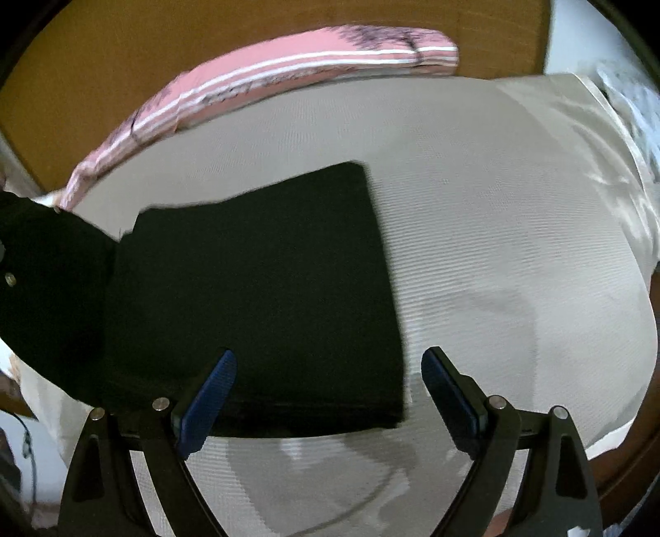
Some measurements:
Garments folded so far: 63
So is the striped pillow at (289, 70) further from the camera than 57 cm, would you say?
No
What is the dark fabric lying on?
A pale, padded surface
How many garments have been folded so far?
63 garments
Estimate how far from the lens the point at (256, 298) is. I need it in centimetres. No need to be exact. Digits only.
19
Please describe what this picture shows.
A wide-angle view shows a dark, folded piece of fabric lying on a pale, padded surface, with a pink striped fabric item along the far edge and two dark gripper fingers in the foreground.
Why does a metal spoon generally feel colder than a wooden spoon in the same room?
Metal conducts heat away from the hand more quickly than wood does.
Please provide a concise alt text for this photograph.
Gripper fingers above dark fabric on a pale surface.
